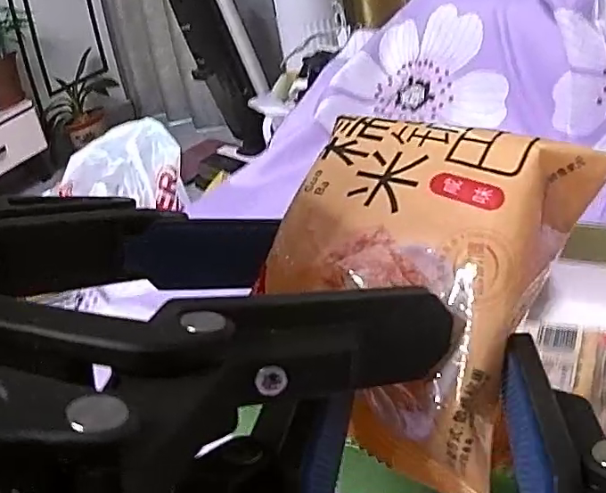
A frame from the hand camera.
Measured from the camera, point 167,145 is eighty-nine centimetres away.
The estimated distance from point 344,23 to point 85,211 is one hundred sixteen centimetres.
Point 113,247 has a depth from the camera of fourteen centimetres.
